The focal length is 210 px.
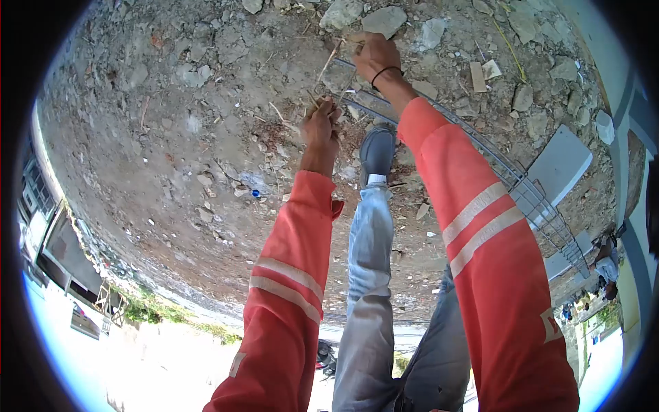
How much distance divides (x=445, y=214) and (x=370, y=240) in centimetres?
39.2

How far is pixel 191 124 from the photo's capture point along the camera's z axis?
63.4 centimetres

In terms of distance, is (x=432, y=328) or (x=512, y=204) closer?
(x=512, y=204)

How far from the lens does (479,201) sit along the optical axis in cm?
18.7

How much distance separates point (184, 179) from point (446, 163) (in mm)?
1147

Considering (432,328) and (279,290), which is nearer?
(279,290)

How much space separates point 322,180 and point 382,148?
37.4cm

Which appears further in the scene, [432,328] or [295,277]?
[432,328]

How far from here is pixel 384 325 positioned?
17.48 inches

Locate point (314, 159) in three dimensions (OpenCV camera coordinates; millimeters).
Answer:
(-44, -80, 338)

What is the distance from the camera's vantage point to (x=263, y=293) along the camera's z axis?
23.5 centimetres

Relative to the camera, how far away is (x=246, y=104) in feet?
2.01

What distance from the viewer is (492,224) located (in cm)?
17.3

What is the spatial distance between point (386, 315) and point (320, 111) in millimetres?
483

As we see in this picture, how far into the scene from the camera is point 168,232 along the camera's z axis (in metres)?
1.36

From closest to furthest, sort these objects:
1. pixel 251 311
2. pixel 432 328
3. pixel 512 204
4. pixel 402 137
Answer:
pixel 512 204, pixel 251 311, pixel 402 137, pixel 432 328

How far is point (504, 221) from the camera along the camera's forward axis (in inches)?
6.56

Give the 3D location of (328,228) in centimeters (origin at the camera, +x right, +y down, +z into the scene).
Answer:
(-1.9, 3.1, 31.8)

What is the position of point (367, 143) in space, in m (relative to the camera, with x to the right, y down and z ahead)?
(0.083, -0.204, 0.642)

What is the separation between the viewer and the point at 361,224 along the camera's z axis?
0.66m

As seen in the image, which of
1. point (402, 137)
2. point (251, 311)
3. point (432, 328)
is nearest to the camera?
point (251, 311)

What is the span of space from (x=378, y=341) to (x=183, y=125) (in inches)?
39.93

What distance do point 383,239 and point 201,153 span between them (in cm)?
83.1
